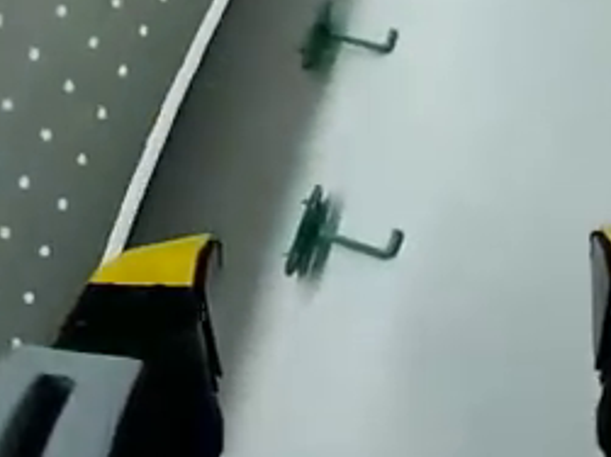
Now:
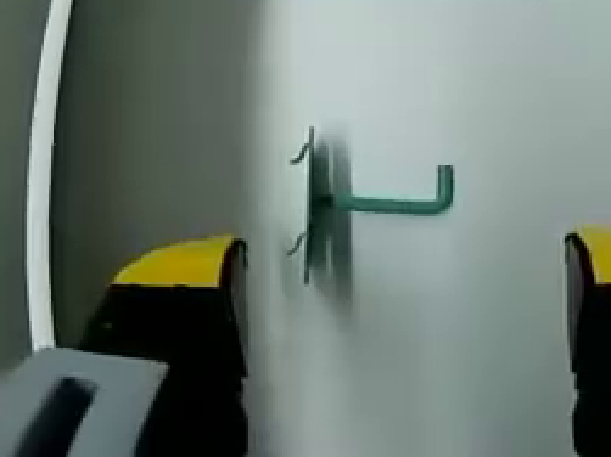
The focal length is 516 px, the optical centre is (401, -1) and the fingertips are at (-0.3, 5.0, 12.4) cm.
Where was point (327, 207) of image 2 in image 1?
[317, 239]
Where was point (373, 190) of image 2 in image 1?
[350, 234]
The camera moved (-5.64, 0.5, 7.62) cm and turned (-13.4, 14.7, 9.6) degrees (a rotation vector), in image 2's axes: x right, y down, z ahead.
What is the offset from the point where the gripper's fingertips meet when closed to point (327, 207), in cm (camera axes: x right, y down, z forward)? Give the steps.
Same point in image 1: (317, 239)
Lens distortion: noticeable, but triangulation still works here
Corrected for the turn = (317, 239) rotated by (13.4, -14.7, -9.6) degrees = (217, 136)
Parallax in x = 217 - 327 = -110 px
Pixels from centre = 217 - 401 = -184 px
Depth = (focal length * move right - pixels from centre * move ahead) / parallax = (516 * (-5.64) - (-184) * 7.62) / (-110) = (-2910.24 - (-1402.08)) / (-110) = -1508.16 / (-110) = 13.7 cm
Right of the camera: about -2.1 cm
Down from the camera: about 5.9 cm
Offset = (right, down, depth) - fingertips = (-2.1, 5.9, 13.7) - (-0.3, 5.0, 12.4) = (-1.8, 0.9, 1.3) cm
Would the fingertips close on that exact spot? maybe
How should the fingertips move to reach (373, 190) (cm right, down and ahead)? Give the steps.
Same point in image 1: (350, 234)
Lens distortion: noticeable, but triangulation still works here
Corrected for the turn = (350, 234) rotated by (13.4, -14.7, -9.6) degrees = (249, 124)
Parallax in x = 249 - 373 = -124 px
Pixels from centre = 249 - 401 = -152 px
Depth = (focal length * move right - pixels from centre * move ahead) / parallax = (516 * (-5.64) - (-152) * 7.62) / (-124) = (-2910.24 - (-1158.24)) / (-124) = -1752 / (-124) = 14.1 cm
Right of the camera: about -0.8 cm
Down from the camera: about 5.5 cm
Offset = (right, down, depth) - fingertips = (-0.8, 5.5, 14.1) - (-0.3, 5.0, 12.4) = (-0.5, 0.5, 1.7) cm
Would the fingertips close on that exact spot? no
